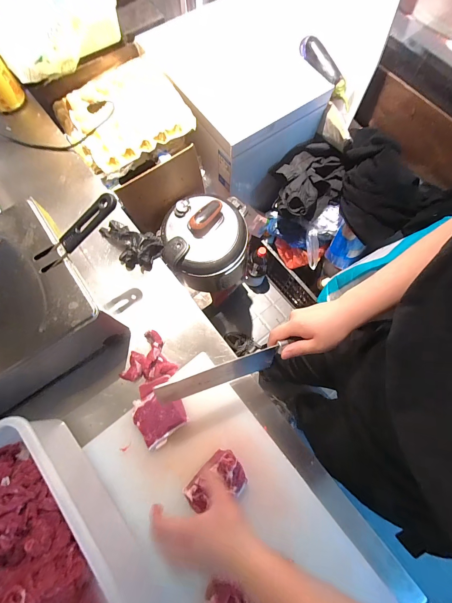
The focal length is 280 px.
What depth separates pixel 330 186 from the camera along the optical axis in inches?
37.57

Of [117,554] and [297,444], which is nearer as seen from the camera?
[117,554]

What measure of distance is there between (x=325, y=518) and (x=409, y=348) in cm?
38.1

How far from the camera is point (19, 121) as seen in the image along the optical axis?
75.8cm

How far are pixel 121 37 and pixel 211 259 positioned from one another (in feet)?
2.375

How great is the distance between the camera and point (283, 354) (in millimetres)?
444

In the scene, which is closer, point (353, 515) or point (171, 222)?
point (353, 515)

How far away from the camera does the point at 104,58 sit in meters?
0.851

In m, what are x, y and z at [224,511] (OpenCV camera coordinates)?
(-0.002, 0.286, 0.380)

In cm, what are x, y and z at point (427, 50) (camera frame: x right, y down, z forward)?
(55.2, -68.9, 76.6)

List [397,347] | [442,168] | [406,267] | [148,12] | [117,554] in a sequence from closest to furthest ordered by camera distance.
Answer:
1. [397,347]
2. [406,267]
3. [117,554]
4. [442,168]
5. [148,12]

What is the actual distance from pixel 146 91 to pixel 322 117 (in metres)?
0.540

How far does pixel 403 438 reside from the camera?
0.282m

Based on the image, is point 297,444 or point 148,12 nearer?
point 297,444

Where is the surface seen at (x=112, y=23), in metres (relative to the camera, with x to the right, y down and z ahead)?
(-0.338, -0.826, 0.829)

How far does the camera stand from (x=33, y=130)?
2.453 ft

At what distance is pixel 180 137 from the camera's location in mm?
781

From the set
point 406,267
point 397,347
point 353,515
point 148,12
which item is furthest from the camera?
point 148,12

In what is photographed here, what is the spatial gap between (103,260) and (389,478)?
0.685 meters

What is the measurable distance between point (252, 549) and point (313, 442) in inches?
18.32

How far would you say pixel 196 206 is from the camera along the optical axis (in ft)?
2.754

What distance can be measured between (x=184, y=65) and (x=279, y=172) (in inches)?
23.95

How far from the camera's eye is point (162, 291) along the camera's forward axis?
653mm
